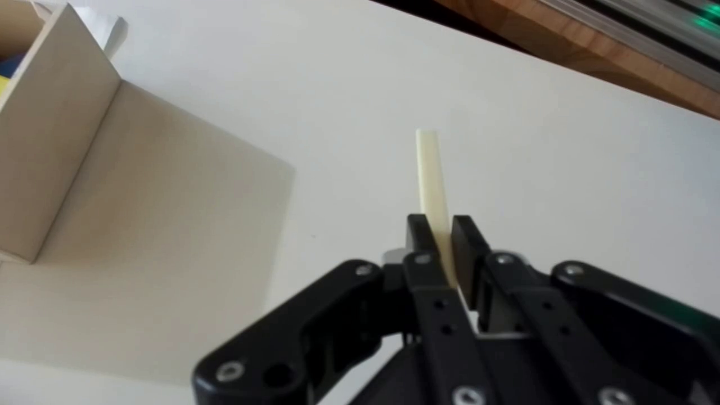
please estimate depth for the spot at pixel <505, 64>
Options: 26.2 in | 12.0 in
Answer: 12.0 in
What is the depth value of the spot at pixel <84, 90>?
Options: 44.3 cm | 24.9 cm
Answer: 24.9 cm
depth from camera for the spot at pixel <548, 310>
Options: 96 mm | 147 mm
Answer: 96 mm
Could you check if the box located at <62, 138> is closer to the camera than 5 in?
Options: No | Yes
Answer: No
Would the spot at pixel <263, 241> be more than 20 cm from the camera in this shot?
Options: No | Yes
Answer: Yes
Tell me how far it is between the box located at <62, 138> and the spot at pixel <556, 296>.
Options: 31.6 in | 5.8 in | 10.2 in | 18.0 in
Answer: 10.2 in
